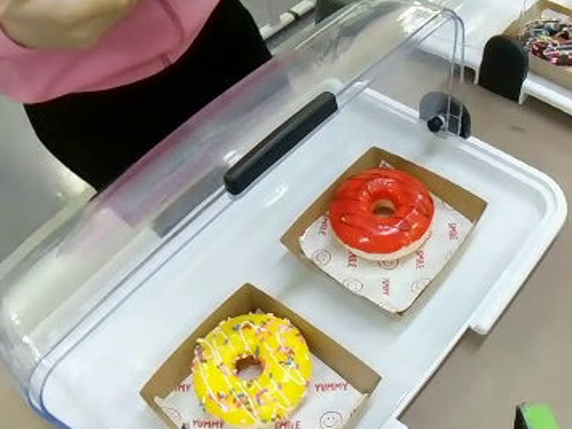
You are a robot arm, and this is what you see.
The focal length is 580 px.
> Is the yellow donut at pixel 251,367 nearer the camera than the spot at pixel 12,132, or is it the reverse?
yellow donut at pixel 251,367
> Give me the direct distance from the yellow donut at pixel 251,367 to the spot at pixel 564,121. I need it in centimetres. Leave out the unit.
43.4
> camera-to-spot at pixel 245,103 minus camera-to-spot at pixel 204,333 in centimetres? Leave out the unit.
-7.0
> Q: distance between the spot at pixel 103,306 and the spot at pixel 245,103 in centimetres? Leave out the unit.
16.5
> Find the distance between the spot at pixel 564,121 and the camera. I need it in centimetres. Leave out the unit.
59.5
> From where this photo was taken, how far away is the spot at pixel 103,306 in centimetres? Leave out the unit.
31.7
